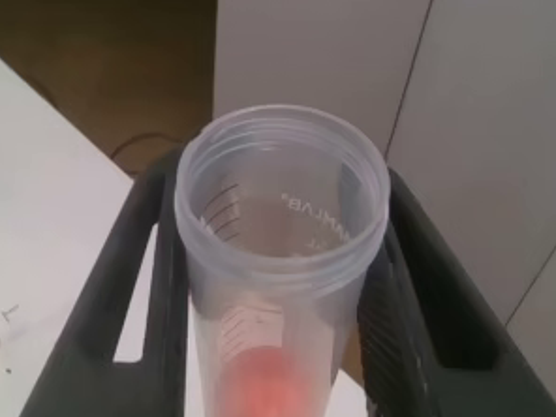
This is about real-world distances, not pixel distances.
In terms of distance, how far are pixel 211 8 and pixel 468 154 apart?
4.919 ft

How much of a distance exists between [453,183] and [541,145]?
22.3 cm

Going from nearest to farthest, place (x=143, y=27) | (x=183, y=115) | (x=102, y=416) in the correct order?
(x=102, y=416)
(x=183, y=115)
(x=143, y=27)

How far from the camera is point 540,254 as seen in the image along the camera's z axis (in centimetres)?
121.8

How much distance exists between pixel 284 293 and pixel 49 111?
1.818 ft

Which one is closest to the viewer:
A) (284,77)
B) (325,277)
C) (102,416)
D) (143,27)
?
(102,416)

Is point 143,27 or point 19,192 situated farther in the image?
point 143,27

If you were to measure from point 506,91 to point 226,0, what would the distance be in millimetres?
552

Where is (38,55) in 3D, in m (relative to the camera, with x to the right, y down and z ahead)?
(-0.852, -0.544, 2.084)

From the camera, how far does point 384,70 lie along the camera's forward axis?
127.5cm

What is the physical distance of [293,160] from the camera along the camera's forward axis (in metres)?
0.122

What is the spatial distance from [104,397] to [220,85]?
130.9cm

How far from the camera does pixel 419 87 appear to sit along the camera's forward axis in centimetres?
127.2

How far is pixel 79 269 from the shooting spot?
45.5 centimetres

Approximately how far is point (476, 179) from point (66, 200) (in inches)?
37.23

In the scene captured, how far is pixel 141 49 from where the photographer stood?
2.156 metres

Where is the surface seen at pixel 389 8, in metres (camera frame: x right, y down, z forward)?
(0.209, -0.380, 1.180)

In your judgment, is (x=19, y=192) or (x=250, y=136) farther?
(x=19, y=192)

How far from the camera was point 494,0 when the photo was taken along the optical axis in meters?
1.070

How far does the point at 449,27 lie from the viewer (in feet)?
3.806

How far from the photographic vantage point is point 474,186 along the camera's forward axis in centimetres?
126.9

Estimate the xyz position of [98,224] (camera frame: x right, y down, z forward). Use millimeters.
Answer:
(-147, 13, 488)
